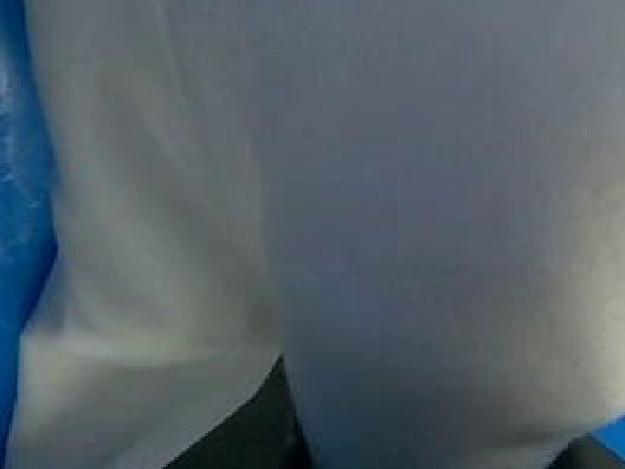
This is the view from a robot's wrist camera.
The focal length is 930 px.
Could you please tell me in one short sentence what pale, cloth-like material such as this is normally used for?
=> It is normally used for making things such as clothes, bags or linens.
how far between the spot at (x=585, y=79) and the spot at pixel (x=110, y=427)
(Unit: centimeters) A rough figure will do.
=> 11cm
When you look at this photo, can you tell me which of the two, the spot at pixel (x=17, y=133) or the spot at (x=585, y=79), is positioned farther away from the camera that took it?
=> the spot at pixel (x=17, y=133)
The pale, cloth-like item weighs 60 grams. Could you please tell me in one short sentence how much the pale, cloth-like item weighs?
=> The pale, cloth-like item weighs 60 grams.
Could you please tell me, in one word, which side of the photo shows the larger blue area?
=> Left
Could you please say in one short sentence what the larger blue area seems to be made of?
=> It seems to be made of shiny plastic.
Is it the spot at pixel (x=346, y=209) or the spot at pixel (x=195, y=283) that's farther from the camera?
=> the spot at pixel (x=195, y=283)
